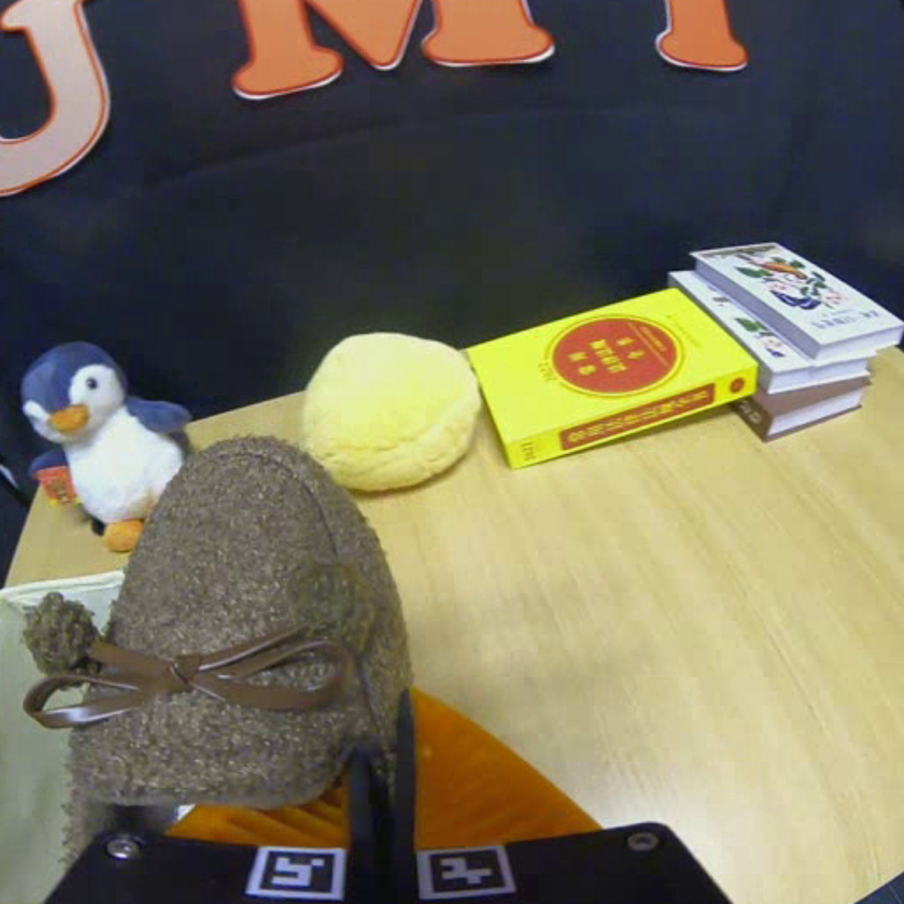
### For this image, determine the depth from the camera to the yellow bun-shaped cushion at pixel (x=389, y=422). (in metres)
About 0.48 metres.

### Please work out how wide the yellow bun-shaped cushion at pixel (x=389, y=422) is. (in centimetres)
About 15 centimetres.

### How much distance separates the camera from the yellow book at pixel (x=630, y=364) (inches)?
About 21 inches.

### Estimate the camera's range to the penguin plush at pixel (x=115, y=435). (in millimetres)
About 510 millimetres.

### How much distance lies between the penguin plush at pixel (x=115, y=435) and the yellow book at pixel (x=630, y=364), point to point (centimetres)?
About 51 centimetres.

